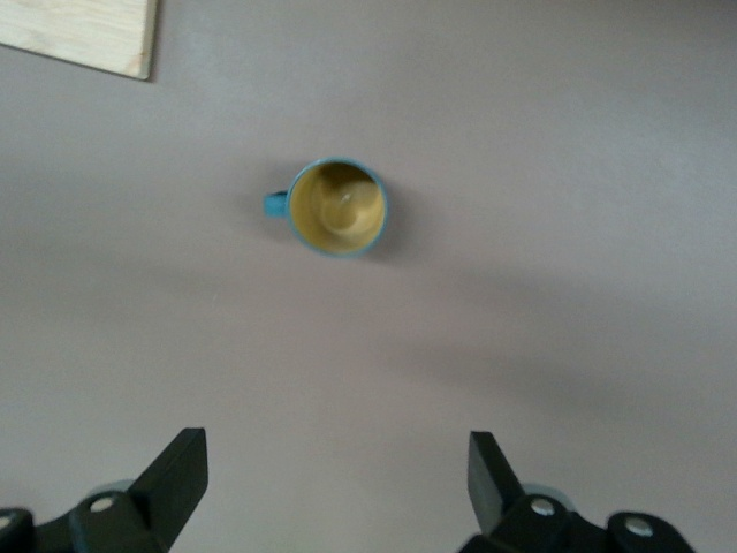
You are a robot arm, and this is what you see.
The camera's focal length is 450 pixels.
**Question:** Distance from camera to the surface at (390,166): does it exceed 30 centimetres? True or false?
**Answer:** True.

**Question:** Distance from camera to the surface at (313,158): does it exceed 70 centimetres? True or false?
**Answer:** False.

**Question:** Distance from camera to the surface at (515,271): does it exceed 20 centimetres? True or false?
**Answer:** True.

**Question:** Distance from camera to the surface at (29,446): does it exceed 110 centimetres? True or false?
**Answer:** False.

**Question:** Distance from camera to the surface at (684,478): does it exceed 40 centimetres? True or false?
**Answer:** True.

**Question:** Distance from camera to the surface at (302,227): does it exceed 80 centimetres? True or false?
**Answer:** False.

